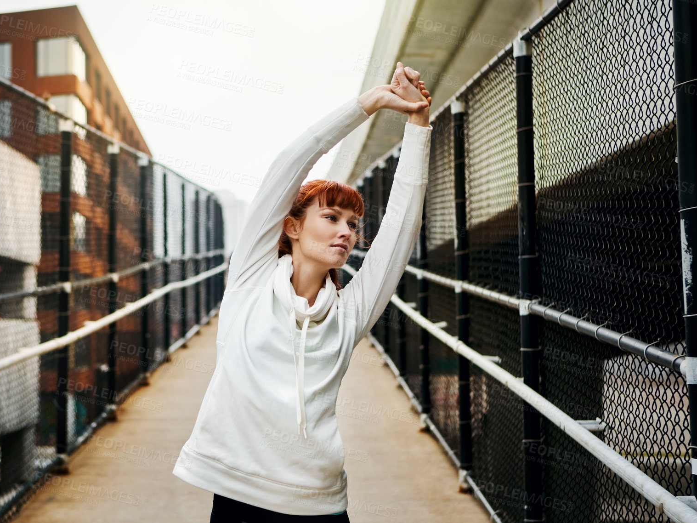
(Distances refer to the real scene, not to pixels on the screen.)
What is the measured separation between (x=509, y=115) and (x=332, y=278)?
5.54 feet

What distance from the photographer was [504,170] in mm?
3471

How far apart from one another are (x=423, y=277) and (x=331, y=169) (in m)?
11.7

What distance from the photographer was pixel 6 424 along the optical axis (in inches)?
152

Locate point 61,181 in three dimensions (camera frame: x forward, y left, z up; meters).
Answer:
(4.66, 2.08, 0.58)

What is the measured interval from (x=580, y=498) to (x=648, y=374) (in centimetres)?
90

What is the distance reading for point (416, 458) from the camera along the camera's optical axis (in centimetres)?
467

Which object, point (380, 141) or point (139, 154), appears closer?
point (139, 154)

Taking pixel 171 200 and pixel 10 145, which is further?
pixel 171 200

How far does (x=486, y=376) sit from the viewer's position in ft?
13.2

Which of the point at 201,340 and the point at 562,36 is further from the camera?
the point at 201,340

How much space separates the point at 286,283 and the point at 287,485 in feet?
1.77

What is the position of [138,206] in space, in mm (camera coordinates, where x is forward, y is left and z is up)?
(7225, 2373, 621)

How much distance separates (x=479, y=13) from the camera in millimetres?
5398

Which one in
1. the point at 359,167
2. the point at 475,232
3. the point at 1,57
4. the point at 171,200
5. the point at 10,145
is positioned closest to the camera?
the point at 10,145

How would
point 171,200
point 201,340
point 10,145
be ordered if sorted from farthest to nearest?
1. point 201,340
2. point 171,200
3. point 10,145

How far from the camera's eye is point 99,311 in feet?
18.5

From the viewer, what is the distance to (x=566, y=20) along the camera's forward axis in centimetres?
228

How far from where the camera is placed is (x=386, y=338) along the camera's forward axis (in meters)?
8.38

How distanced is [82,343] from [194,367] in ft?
9.51

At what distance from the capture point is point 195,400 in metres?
6.56

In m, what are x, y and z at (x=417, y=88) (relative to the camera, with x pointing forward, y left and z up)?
(1.84, -0.20, 0.51)

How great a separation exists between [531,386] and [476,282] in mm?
1553
